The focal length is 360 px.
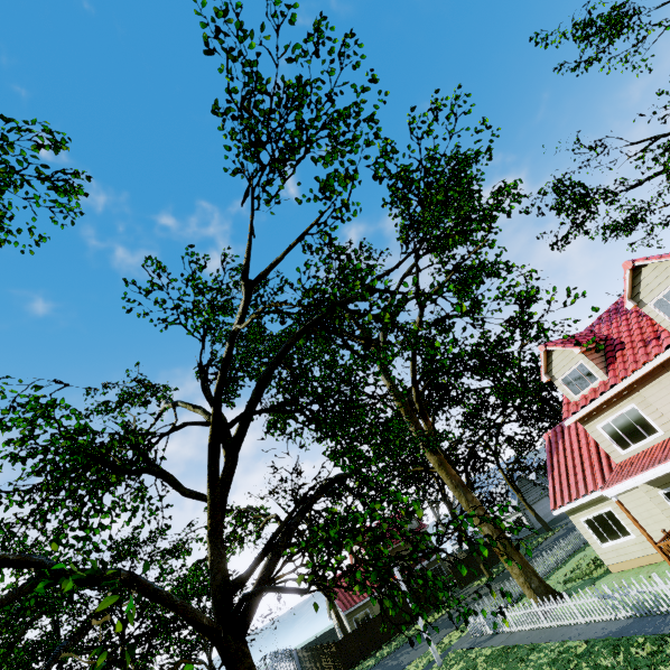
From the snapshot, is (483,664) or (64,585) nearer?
(64,585)

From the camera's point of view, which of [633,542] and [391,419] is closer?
[391,419]

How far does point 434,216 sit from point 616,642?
14.6m

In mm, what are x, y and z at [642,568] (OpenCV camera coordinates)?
(13612, 10312, 16013)

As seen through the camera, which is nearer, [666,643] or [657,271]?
[666,643]

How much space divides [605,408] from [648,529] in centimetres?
568

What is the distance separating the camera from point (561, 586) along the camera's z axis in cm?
1982

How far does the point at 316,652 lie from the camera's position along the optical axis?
38.0 m

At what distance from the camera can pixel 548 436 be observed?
2203cm

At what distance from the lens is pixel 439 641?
78.9ft

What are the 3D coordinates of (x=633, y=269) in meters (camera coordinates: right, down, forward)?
(11.43, -2.53, 13.68)

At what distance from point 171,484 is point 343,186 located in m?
6.59

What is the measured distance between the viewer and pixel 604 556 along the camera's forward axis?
57.9 feet

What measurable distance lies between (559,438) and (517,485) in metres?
26.0

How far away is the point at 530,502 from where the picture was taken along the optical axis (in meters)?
45.3

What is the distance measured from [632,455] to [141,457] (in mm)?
18111

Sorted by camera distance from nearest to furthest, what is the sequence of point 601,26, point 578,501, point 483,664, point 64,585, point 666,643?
point 64,585, point 666,643, point 483,664, point 578,501, point 601,26

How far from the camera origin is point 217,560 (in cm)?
642

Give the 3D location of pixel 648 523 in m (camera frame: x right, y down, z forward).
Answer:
(13.63, 8.19, 15.72)

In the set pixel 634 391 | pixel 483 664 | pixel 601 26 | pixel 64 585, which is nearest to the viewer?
pixel 64 585

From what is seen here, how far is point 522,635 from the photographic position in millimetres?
16823

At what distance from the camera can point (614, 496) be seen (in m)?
14.1

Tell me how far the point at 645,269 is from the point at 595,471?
998cm
